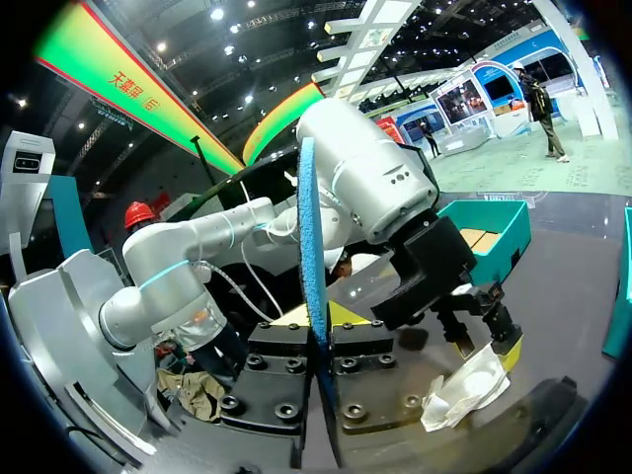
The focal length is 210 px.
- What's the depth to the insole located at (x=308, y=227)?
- Around 0.09 metres
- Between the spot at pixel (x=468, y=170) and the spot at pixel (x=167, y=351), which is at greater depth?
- The spot at pixel (x=468, y=170)
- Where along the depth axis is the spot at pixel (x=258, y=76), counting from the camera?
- Around 5.05 metres
